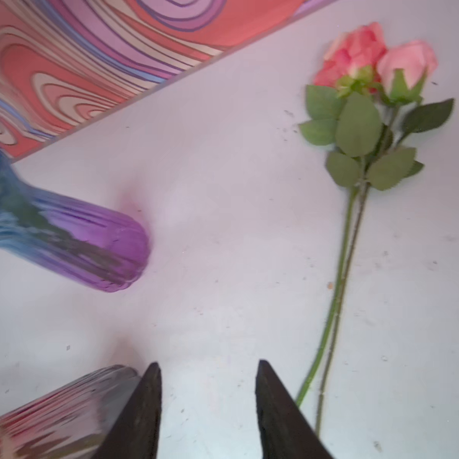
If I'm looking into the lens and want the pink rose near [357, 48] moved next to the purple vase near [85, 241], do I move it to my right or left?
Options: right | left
right
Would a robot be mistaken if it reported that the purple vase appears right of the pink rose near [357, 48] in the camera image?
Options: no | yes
yes
